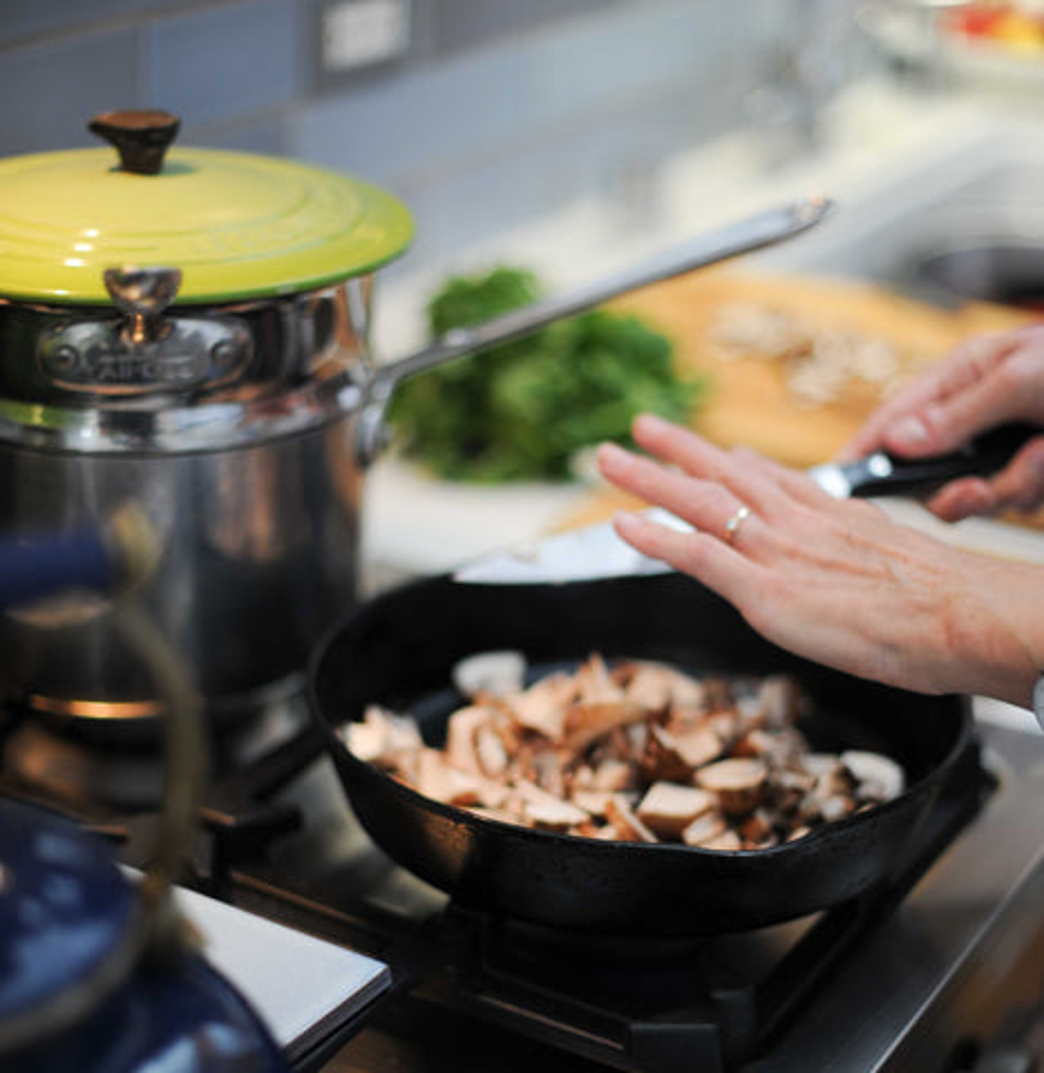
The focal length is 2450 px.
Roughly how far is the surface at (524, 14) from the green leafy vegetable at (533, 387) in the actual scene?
About 47.6 cm.
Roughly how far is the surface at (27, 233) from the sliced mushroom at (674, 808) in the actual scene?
About 32.4 cm.
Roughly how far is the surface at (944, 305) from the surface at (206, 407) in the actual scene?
About 90.4 cm.
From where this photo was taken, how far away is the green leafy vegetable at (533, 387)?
I'd estimate 137.2 cm.
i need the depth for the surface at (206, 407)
It's 93.9 cm away.
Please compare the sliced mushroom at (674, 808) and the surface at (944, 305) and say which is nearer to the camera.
The sliced mushroom at (674, 808), I think.
